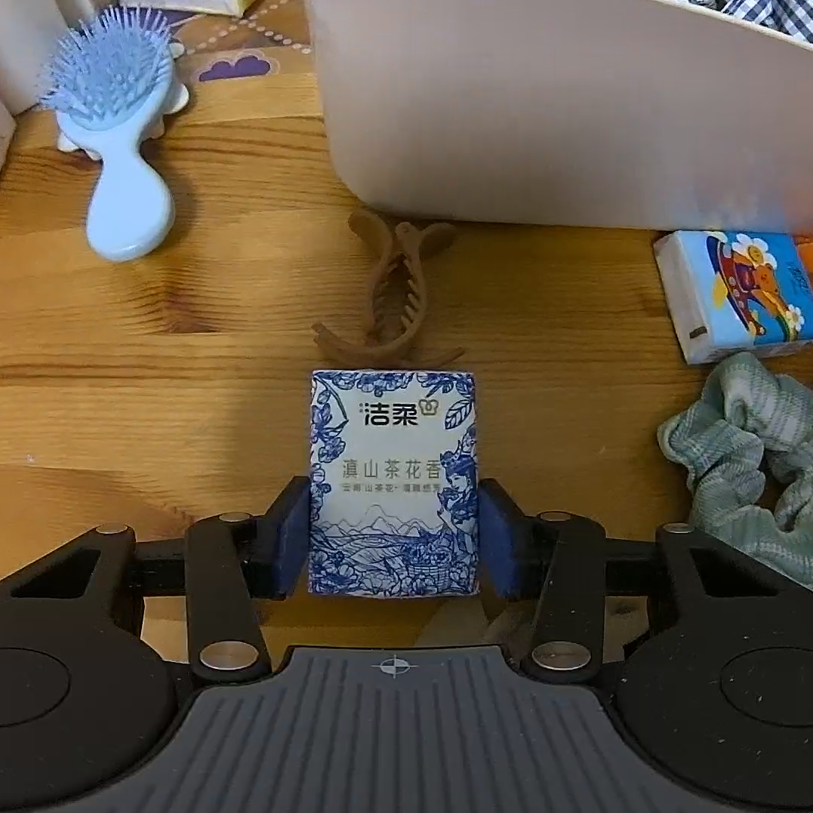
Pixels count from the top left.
[request] If the blue-and-white tissue pack located at (x=393, y=481) were nudged slightly to the left in the image, would the gap between it and the blue hairbrush in the photo shrink?
[reply] yes
[request] If the picture were rotated 90 degrees to the right, would the blue hairbrush sit above or below the blue-and-white tissue pack located at (x=393, y=481)?
[reply] above
[request] Cropping away the lower part of the picture bit by bit, which of the cartoon tissue pack located at (x=740, y=293) or the blue-and-white tissue pack located at (x=393, y=481) is the last to remain?
[reply] the cartoon tissue pack
[request] If a level laser beam moves upward across the image from its bottom, which of the cartoon tissue pack located at (x=740, y=293) or the blue hairbrush does it cross first?
[reply] the cartoon tissue pack
